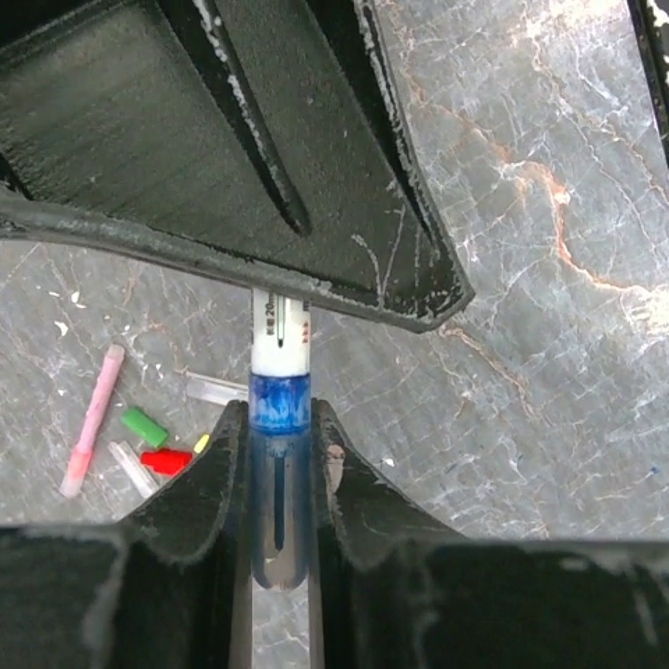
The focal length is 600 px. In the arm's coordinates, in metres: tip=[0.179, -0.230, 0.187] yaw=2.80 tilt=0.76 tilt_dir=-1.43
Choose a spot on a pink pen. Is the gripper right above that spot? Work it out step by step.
Pink pen: pixel (106, 379)
Where the gripper would land: (427, 299)
Offset right in the picture ≈ -0.198 m
Offset up in the picture ≈ -0.062 m
Picture right, in the arm's axes = (cos(yaw), sin(yaw)) = (cos(2.80), sin(2.80)) = (-0.942, 0.335)
Picture up, in the arm's axes = (-sin(yaw), cos(yaw)) = (-0.335, -0.942)
Move = offset right × picture right + offset up × picture up = -0.198 × (-0.942, 0.335) + (-0.062) × (-0.335, -0.942) = (0.207, -0.008) m
Target = tip + move = (0.179, -0.230) + (0.207, -0.008) = (0.386, -0.238) m
Distance to move = √(0.207² + (-0.008)²) = 0.207 m
Lined up (within 0.02 m)? 0.207 ≥ 0.02, so no
